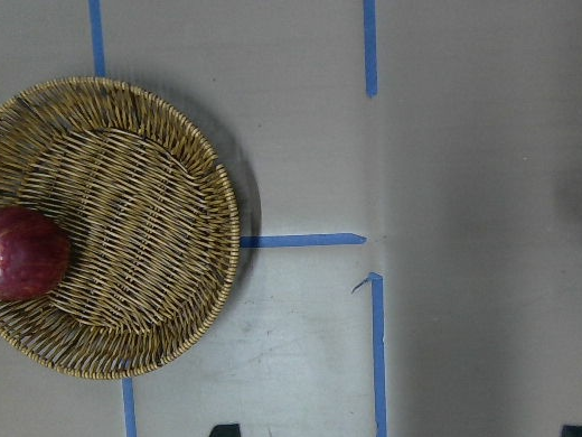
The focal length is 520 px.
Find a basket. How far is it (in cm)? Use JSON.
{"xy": [91, 151], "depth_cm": 44.9}
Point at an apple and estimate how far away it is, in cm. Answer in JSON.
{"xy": [26, 245], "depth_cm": 41.2}
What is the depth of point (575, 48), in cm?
41.8
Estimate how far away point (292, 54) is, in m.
0.433
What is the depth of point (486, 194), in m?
0.439
